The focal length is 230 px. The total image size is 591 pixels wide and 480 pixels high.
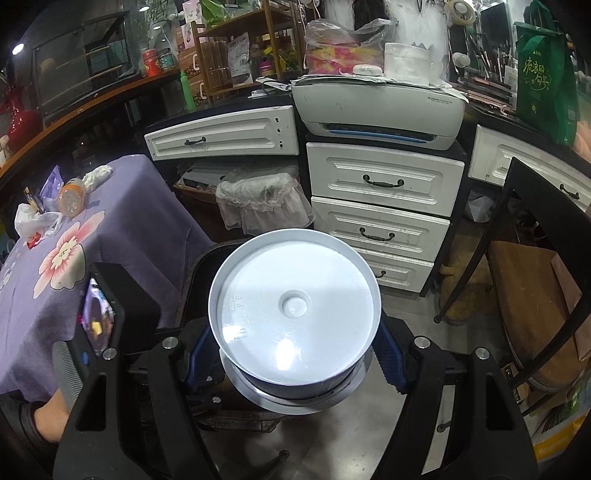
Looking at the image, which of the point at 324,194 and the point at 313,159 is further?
the point at 324,194

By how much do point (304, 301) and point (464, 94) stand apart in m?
0.68

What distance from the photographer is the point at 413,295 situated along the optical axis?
32.48 inches

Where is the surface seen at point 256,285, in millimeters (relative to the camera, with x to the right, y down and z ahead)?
(-14, 17, 81)

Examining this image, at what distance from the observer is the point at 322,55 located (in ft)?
1.46

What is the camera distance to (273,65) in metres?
0.69

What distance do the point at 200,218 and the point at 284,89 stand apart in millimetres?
736

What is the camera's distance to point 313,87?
1.408ft

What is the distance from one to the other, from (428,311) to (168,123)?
128.7 centimetres

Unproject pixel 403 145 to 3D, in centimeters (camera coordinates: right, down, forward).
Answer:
(26.7, -23.2, 48.8)

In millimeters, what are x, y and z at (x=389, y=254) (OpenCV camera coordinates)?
(305, 51, 701)

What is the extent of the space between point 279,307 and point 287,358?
0.72 inches

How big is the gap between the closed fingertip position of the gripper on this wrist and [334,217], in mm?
592

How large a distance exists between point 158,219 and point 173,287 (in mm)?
124

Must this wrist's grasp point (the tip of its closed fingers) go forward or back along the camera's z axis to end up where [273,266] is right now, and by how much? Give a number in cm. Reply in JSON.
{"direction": "back", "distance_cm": 4.4}

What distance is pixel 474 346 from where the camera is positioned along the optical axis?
0.59 m

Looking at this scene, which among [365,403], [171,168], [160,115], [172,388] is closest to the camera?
[172,388]

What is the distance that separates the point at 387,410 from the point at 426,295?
490 mm

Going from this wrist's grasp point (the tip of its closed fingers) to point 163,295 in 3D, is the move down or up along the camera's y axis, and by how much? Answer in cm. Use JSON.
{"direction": "down", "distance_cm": 5.1}

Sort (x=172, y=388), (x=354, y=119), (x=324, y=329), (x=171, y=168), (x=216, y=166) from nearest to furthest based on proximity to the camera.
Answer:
(x=172, y=388)
(x=324, y=329)
(x=354, y=119)
(x=216, y=166)
(x=171, y=168)

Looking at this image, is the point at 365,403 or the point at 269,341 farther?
the point at 365,403

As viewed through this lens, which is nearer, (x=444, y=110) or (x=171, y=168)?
(x=444, y=110)

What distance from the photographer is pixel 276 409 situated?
0.309 ft

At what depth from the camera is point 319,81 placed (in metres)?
0.42

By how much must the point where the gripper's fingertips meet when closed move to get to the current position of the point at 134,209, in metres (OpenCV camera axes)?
(-0.249, -0.081, 0.153)

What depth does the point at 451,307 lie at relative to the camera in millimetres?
651

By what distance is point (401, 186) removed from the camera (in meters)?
0.55
